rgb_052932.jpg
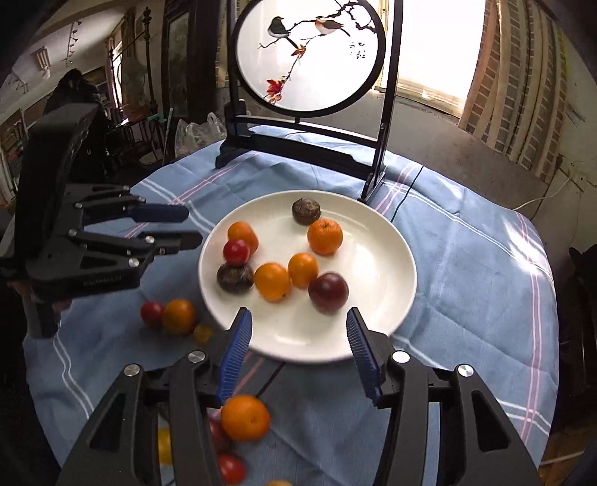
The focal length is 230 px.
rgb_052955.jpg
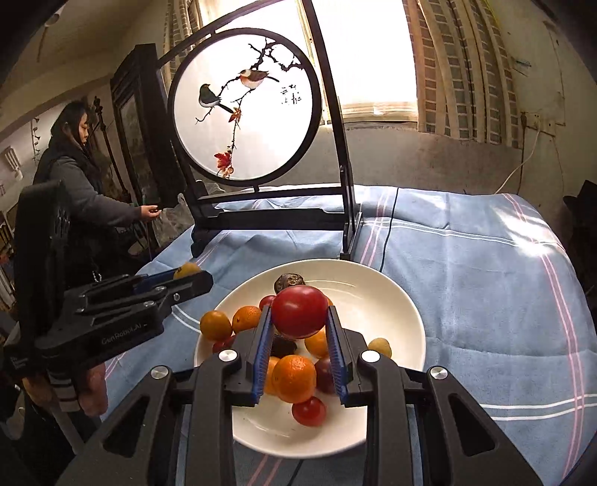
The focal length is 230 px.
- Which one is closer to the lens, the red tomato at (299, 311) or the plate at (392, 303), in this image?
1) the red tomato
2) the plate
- 1) the red tomato
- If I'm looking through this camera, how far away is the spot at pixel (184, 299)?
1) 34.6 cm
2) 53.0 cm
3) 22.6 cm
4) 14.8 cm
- 4) 14.8 cm
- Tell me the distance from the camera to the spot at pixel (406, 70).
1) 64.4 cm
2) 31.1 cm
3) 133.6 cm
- 1) 64.4 cm
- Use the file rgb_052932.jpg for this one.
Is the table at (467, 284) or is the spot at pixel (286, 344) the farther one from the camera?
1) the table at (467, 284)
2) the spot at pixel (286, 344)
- 1) the table at (467, 284)
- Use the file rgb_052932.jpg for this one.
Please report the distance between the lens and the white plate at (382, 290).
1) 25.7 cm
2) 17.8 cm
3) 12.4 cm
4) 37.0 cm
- 1) 25.7 cm
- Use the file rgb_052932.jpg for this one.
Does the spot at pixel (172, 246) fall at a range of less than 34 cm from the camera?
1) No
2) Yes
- 2) Yes
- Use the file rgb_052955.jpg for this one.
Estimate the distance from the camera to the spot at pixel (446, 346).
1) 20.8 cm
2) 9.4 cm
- 1) 20.8 cm
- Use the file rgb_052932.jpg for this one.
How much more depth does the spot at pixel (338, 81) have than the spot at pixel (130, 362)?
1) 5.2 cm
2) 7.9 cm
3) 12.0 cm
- 3) 12.0 cm
